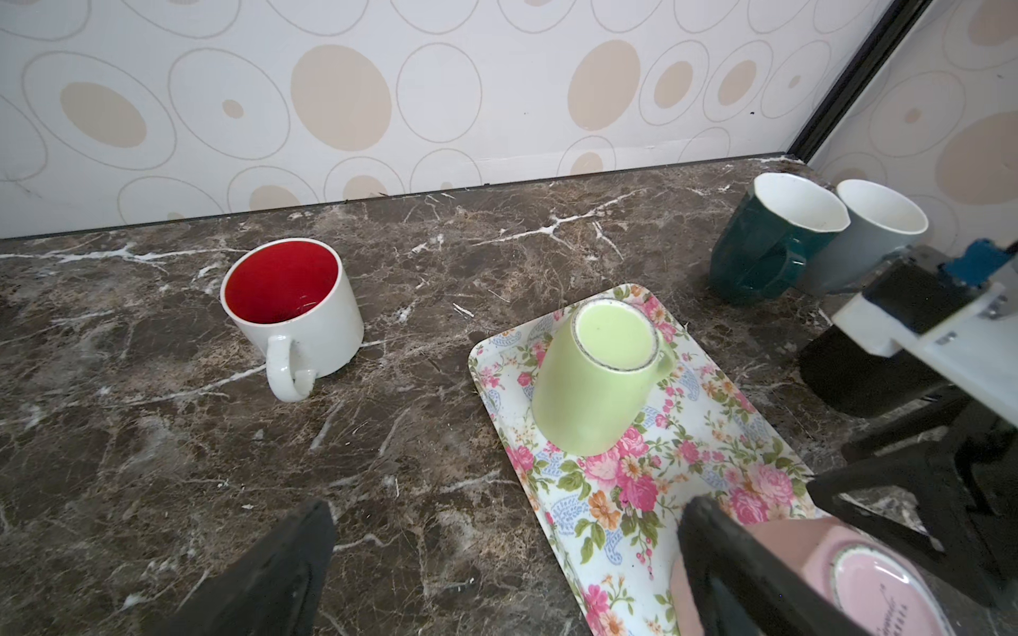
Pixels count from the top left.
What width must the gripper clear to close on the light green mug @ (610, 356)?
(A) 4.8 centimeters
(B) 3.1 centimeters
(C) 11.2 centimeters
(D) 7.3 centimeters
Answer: (D)
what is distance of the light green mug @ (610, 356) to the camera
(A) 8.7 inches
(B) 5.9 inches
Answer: (A)
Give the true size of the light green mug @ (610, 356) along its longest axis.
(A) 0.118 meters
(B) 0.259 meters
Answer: (A)
